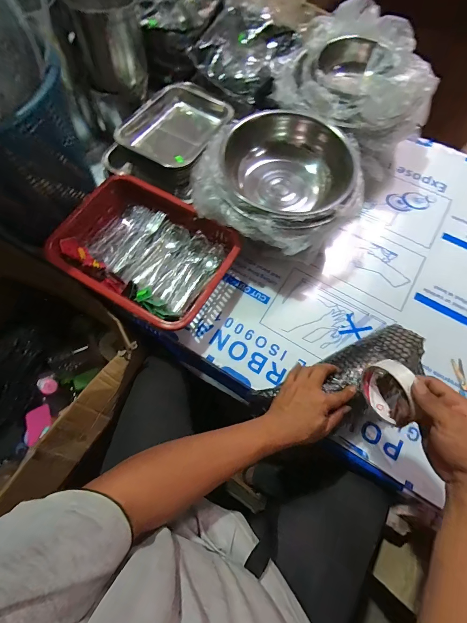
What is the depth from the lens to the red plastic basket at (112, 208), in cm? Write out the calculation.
Edge pixels: (75, 209), (213, 291)
Actual size across the line of sight: about 34.0 cm
Apparent size = sqrt((213 - 75)^2 + (291 - 209)^2) = 161 px
Focal length: about 290 px
Distance from the camera = focal length * actual size / apparent size = 290 * 34.0 / 161 = 61.2 cm
